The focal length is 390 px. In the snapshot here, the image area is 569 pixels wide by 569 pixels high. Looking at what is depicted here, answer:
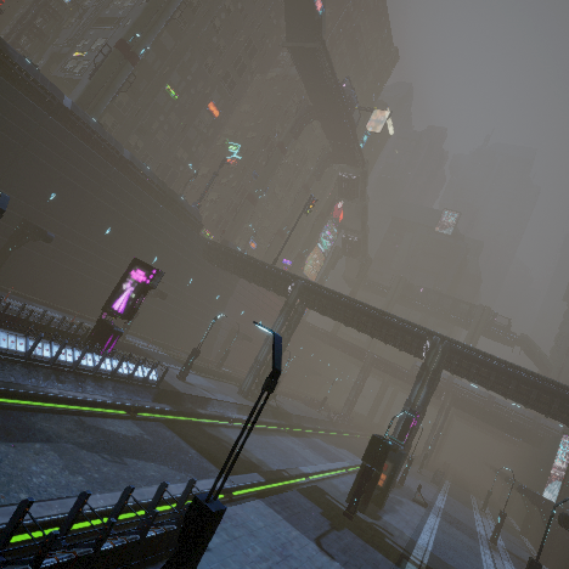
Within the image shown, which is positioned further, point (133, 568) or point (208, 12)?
point (208, 12)

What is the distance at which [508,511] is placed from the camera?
195 feet

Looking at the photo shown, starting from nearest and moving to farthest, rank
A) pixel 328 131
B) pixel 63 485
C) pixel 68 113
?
pixel 63 485
pixel 68 113
pixel 328 131

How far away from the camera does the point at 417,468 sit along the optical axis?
178 ft

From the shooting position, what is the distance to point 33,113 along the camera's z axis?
25806 mm

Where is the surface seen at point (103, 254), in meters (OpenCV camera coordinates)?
(-15.68, -2.67, 33.92)

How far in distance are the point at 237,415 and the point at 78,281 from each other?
1737 cm

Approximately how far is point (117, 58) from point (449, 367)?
37.7 m

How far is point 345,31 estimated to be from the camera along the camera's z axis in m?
69.2

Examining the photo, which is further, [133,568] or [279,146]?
[279,146]

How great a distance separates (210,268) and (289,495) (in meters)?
31.4

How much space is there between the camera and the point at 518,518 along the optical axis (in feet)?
175

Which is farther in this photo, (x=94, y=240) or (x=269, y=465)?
(x=94, y=240)

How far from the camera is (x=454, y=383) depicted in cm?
6047

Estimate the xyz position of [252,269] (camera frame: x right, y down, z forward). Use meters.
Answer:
(-3.29, -1.65, 39.86)

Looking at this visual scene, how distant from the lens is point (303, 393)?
7692 centimetres

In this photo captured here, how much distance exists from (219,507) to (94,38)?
4828 cm

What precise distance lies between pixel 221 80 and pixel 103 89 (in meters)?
20.3

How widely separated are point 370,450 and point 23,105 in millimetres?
30179

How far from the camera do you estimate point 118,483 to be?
1370 centimetres

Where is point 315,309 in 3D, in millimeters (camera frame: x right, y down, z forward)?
(2944, 2273, 36960)

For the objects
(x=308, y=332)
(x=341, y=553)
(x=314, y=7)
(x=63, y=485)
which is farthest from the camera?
(x=308, y=332)

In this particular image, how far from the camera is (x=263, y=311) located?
2308 inches
